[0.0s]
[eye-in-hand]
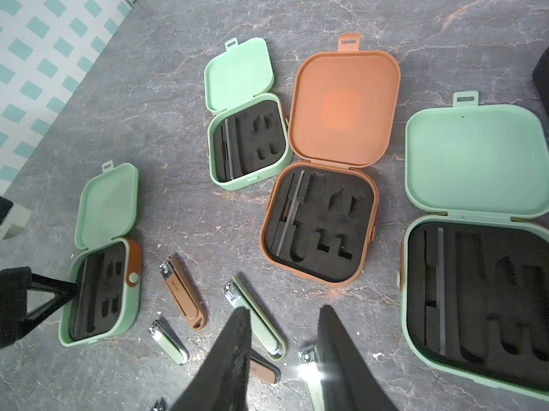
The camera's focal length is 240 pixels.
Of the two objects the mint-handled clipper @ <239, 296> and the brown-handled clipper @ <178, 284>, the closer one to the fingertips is the mint-handled clipper.
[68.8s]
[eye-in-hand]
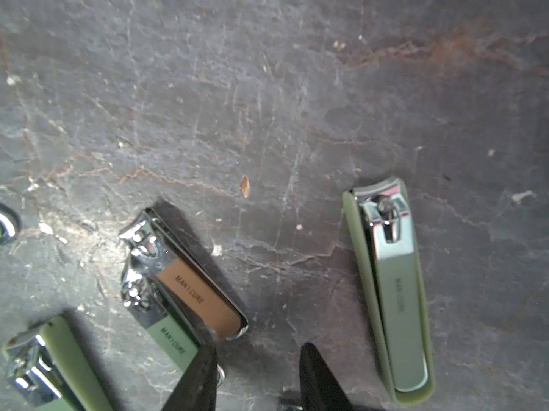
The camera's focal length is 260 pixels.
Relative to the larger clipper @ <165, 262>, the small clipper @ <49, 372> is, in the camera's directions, 4.3 centimetres left, 3.8 centimetres down and 0.4 centimetres forward.
